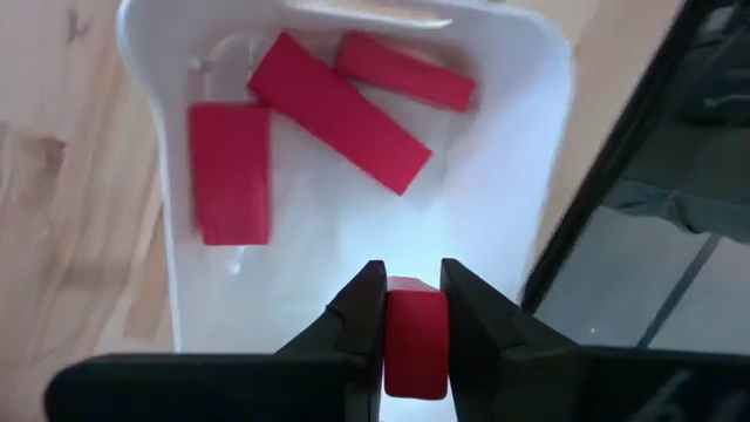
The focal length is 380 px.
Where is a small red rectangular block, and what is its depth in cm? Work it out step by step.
Position in the image: (295, 82)
Edge pixels: (263, 58), (416, 173)
Apparent span = √((416 - 263)² + (173 - 58)²) = 191 px
True span ≈ 8.6 cm
Distance from the camera = focal length · true span / apparent span = 380 · 8.6 / 191 = 17.1 cm
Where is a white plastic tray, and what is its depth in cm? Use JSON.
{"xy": [464, 216], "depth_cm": 20.0}
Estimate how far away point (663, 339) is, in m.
1.512
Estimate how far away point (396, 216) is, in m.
0.215
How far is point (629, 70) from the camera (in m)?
0.223
